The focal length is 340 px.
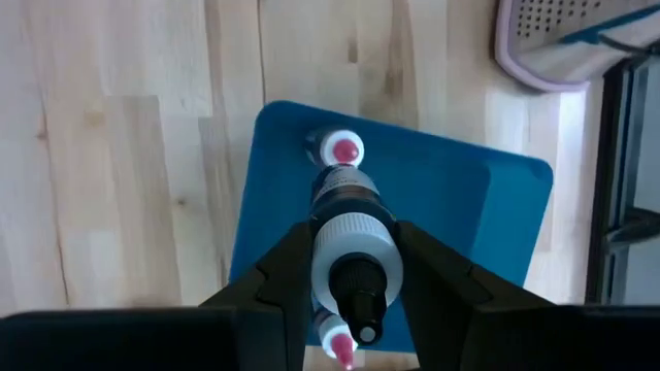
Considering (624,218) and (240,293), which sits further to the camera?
(624,218)

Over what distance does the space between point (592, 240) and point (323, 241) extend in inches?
16.54

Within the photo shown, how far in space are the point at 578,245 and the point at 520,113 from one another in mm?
172

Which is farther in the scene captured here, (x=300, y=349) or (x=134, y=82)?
(x=134, y=82)

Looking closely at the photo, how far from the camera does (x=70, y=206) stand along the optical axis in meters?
0.283

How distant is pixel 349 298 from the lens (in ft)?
0.269

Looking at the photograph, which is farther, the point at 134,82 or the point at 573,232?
the point at 573,232

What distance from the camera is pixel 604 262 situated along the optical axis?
0.368 m

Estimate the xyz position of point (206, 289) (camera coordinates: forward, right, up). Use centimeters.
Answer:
(31.4, -11.4, -9.9)

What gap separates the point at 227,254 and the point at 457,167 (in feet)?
0.789

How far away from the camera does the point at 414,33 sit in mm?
313

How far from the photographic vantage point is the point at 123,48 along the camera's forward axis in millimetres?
273

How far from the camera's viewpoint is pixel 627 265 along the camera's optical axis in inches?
14.85

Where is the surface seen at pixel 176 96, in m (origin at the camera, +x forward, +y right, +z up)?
(0.286, -0.129, 0.074)

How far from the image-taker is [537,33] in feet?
0.912

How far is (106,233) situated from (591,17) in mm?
420

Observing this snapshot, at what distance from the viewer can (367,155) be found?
0.321 metres

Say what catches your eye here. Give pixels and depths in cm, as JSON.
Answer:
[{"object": "dark bottle", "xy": [353, 221], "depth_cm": 9.8}, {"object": "blue bin", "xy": [464, 217], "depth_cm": 35.0}]
